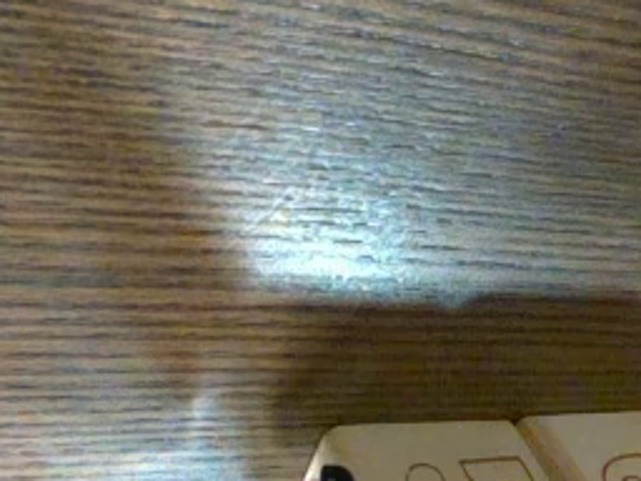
point (374, 219) distance to camera ... 8.9cm.
real distance point (582, 266) to point (527, 286) ... 0.7cm.
point (13, 169)-point (527, 286) closer to camera ... Point (13, 169).
